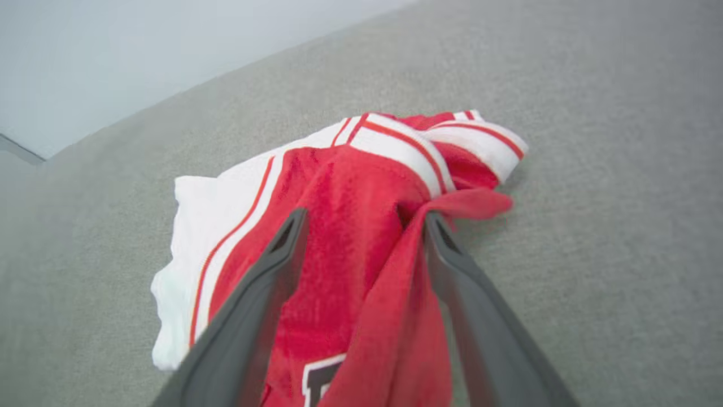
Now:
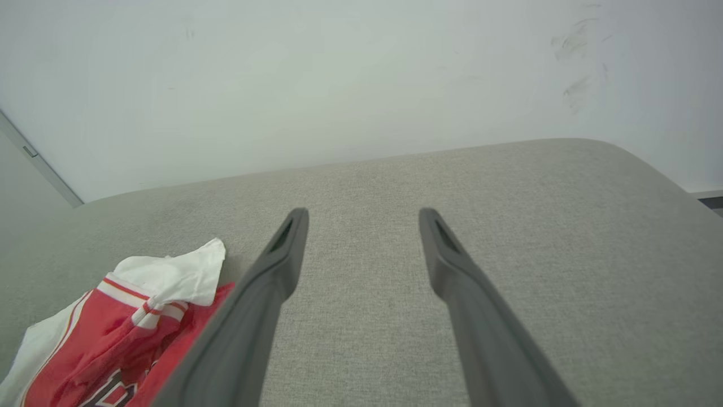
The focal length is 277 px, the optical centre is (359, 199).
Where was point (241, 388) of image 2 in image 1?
on the gripper
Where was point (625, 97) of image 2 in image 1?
out of view
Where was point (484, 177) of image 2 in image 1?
[457, 15]
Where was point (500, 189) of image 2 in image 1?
[477, 23]
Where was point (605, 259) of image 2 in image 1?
[608, 71]
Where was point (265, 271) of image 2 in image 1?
on the gripper
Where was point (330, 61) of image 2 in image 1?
out of view
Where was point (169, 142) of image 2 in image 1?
[105, 73]
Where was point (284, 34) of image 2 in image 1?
out of view
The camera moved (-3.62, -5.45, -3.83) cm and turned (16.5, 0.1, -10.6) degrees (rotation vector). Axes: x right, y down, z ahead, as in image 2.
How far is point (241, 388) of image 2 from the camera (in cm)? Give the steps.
Match in image 1: it moves with the camera, so can't triangulate
Depth by eye ≈ 5.4 cm
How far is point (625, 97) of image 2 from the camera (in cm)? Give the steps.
Match in image 1: out of view, so can't triangulate
Depth by eye ≈ 52.8 cm
